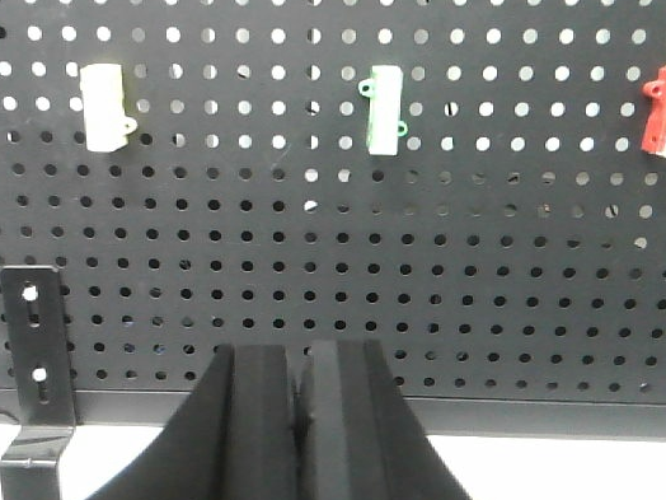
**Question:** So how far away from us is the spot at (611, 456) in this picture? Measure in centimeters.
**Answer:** 34.3

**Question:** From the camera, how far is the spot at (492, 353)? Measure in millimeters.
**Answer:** 341

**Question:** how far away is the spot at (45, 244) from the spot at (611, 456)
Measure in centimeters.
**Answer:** 31.1

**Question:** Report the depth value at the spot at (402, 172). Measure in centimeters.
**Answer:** 30.3

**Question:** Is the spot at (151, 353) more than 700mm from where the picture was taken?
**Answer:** no

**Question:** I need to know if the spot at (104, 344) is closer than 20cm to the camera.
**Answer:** no

